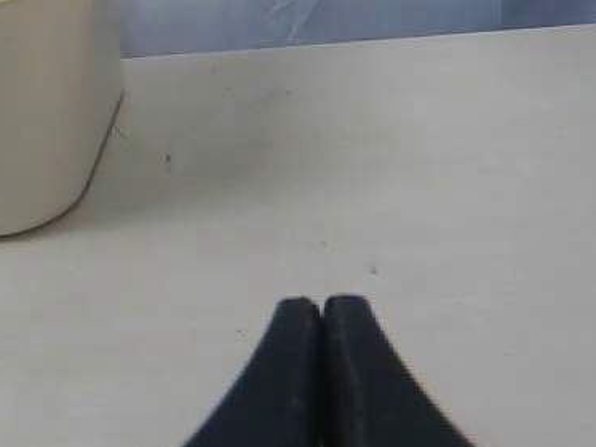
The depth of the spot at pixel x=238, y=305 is 41cm.
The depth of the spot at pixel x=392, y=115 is 57cm.
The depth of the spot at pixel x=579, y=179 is 49cm.
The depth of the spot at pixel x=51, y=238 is 47cm.
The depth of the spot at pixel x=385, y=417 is 8cm.
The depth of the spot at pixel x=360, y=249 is 44cm.
